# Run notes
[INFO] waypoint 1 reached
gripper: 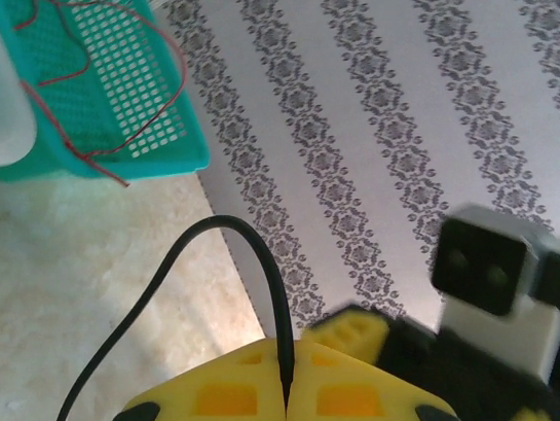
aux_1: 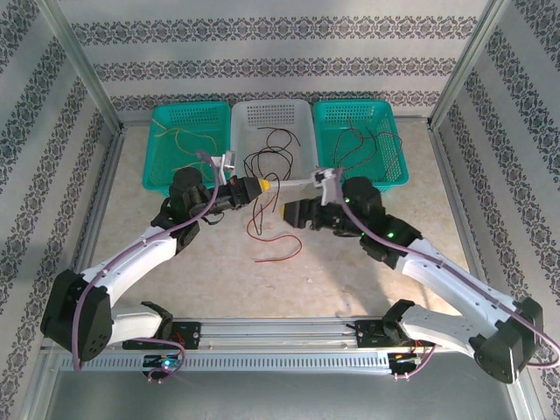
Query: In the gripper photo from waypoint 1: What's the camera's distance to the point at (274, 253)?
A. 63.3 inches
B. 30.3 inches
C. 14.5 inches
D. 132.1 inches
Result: B
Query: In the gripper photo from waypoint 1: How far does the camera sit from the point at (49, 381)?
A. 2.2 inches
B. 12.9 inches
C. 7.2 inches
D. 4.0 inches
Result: B
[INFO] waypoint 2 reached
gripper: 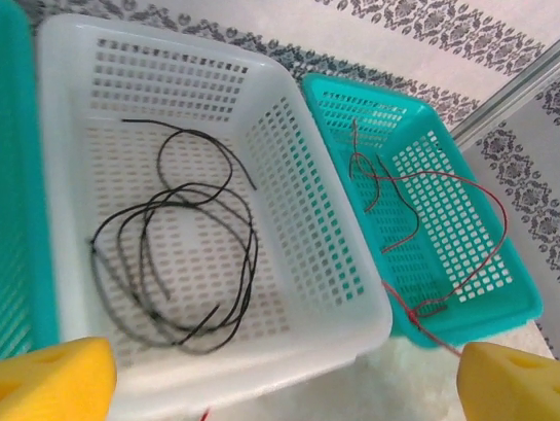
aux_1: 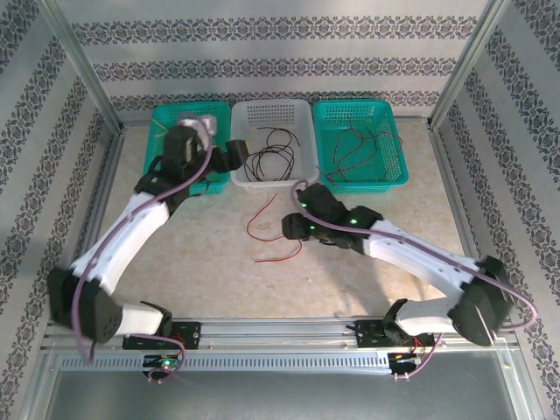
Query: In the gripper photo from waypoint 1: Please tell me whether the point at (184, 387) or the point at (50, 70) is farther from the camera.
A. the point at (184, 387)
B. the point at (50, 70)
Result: B
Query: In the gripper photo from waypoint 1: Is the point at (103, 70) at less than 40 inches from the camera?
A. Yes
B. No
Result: A
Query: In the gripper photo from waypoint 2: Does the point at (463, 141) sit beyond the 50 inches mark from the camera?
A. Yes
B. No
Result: B
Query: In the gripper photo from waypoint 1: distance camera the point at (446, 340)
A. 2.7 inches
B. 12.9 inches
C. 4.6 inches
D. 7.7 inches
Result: D
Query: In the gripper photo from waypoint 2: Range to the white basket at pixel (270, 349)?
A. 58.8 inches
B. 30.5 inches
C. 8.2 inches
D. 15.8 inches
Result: D
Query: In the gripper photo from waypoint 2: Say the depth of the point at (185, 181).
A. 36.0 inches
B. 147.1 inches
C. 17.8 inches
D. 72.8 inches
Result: C
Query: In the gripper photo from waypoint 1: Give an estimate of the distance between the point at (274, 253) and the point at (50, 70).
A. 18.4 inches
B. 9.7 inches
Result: A
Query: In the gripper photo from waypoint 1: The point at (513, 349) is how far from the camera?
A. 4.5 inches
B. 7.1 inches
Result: B
